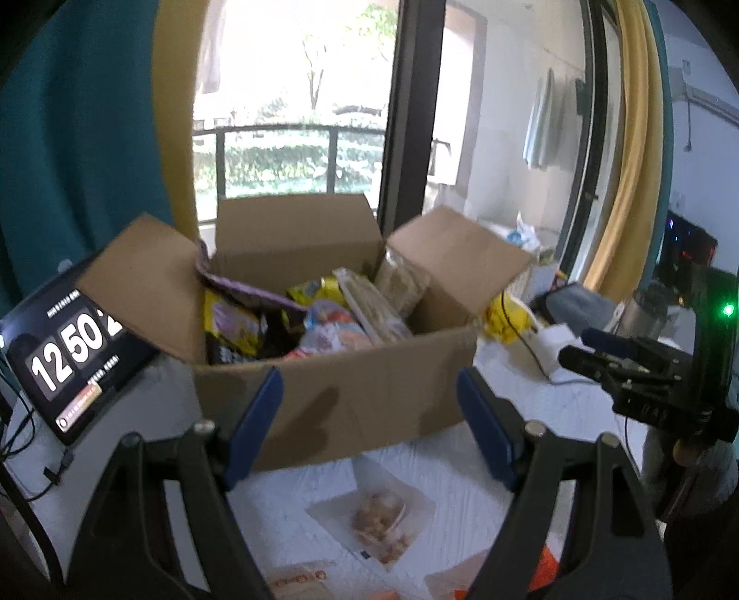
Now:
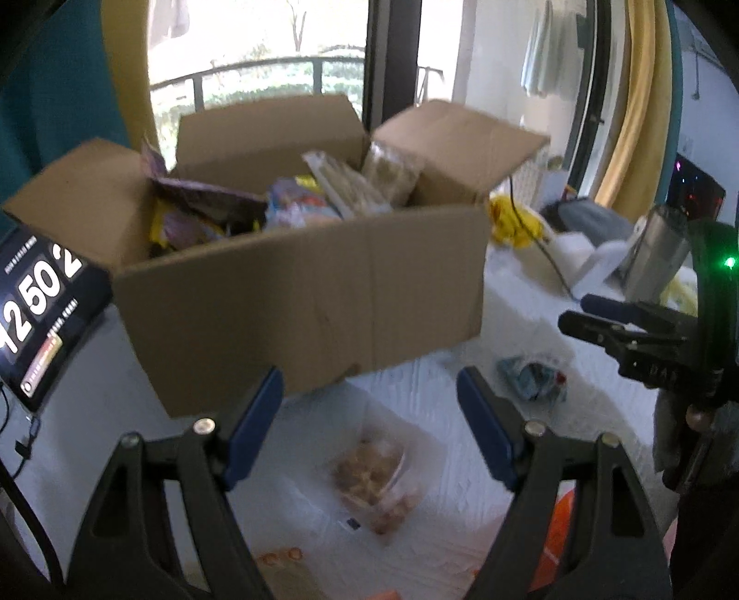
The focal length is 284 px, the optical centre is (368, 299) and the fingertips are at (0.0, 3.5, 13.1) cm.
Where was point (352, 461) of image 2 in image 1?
[366, 510]
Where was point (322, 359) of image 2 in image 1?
[348, 440]
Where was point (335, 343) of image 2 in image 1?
[358, 429]
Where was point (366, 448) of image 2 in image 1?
[375, 501]
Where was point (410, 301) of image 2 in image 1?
[414, 400]
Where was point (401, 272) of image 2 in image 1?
[408, 381]
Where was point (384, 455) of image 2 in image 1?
[389, 507]
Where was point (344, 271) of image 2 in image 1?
[369, 382]
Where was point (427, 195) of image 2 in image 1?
[431, 307]
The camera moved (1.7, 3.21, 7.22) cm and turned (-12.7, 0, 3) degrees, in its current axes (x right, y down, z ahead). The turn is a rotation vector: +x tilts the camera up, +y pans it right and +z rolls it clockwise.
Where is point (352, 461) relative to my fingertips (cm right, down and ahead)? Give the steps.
Match in image 1: (366, 510)
Lens distortion: too large to triangulate
Depth ≈ 15.6 cm
Right of the camera ≈ -1.0 cm
Down from the camera ≈ 10.1 cm
From the fingertips = (right, down, depth) − fingertips = (-1.0, 10.1, 15.6) − (0.0, 3.5, 13.1) = (-1.0, 6.6, 2.5) cm
Would closing now pinch that exact spot? no
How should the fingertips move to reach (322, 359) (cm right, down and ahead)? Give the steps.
Match in image 1: (348, 440)
Lens distortion: small
Without the rotation = (348, 440) rotated by (12.7, 0, -3) degrees = (355, 369)
Disparity in x = 355 − 322 = 33 px
Pixels from centre = 355 − 368 = -13 px
Depth = (focal length × move right − pixels from centre × move ahead) / disparity = (284 × 1.7 − (-13) × 7.22) / 33 = (482.8 − (-93.86)) / 33 = 576.66 / 33 = 17.5 cm
Right of the camera = (x − centre x) × depth / focal length = (322 − 368) × 17.5 / 284 = -2.8 cm
Down from the camera = (y − centre y) × depth / focal length = (359 − 299) × 17.5 / 284 = 3.7 cm
From the fingertips = (right, down, depth) − fingertips = (-2.8, 3.7, 17.5) − (0.0, 3.5, 13.1) = (-2.8, 0.2, 4.4) cm
Would closing now pinch that exact spot? no
